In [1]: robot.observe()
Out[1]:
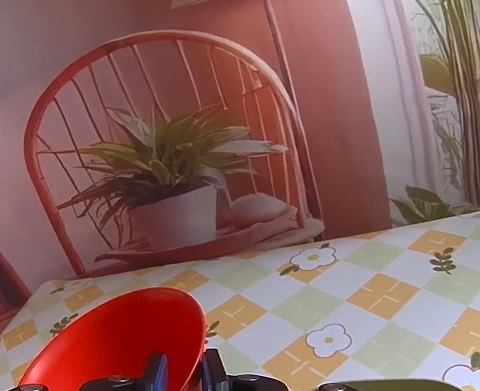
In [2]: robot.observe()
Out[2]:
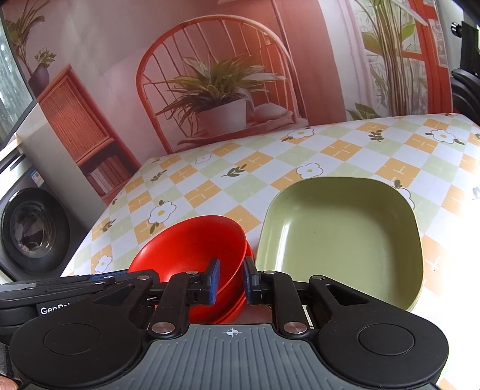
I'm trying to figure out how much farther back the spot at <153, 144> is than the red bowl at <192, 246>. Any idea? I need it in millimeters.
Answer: Roughly 440 millimetres farther from the camera.
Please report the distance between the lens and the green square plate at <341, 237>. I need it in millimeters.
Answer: Somewhere near 203 millimetres.
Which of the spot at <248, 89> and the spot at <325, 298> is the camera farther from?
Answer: Probably the spot at <248, 89>.
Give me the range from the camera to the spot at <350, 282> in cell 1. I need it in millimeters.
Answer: Roughly 412 millimetres from the viewpoint.
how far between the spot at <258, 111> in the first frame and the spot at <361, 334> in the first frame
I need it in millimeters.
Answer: Approximately 338 millimetres.
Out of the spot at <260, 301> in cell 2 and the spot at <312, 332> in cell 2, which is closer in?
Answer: Pretty sure it's the spot at <312, 332> in cell 2.
